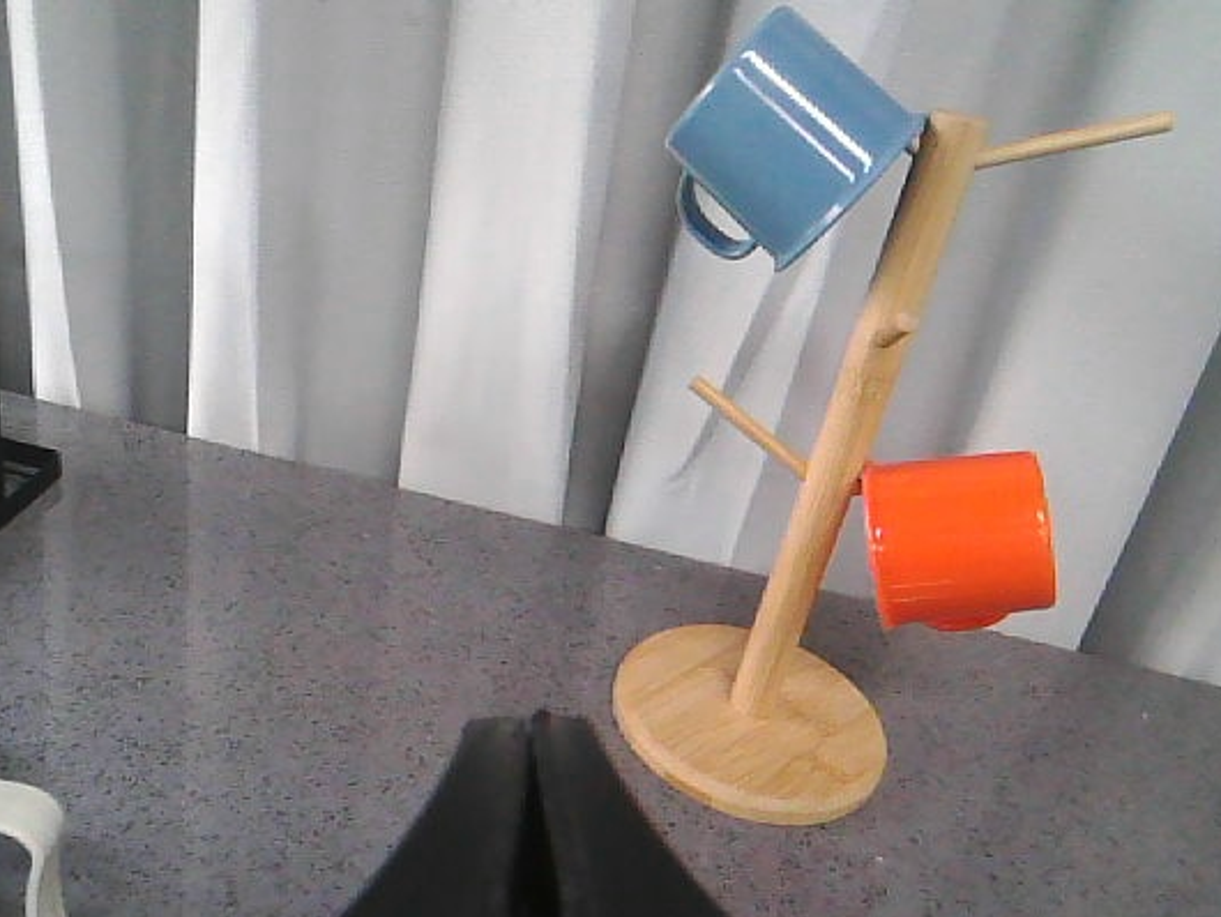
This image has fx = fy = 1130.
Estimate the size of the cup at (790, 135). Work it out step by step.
Physical span ≈ 9.1 cm
Edge pixels: (699, 241), (851, 65)
Apparent span = √((851 − 699)² + (241 − 65)²) = 233 px
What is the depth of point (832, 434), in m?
0.470
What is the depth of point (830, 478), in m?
0.477
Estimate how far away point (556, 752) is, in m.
0.103
